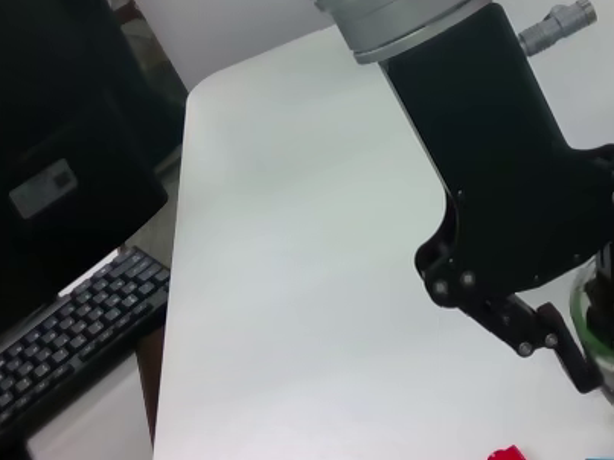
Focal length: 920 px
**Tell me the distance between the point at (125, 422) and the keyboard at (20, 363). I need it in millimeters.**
about 141 mm

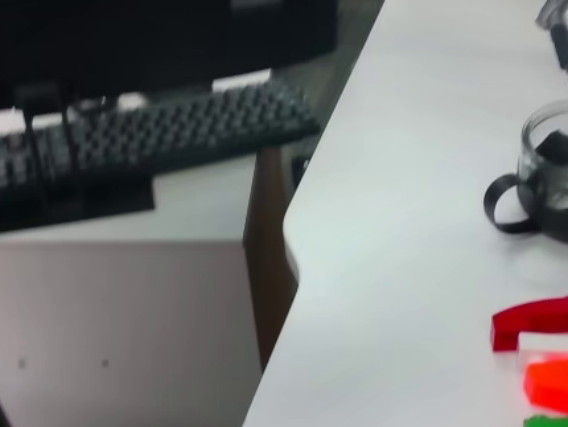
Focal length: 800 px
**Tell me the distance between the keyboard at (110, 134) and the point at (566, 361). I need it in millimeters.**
about 658 mm

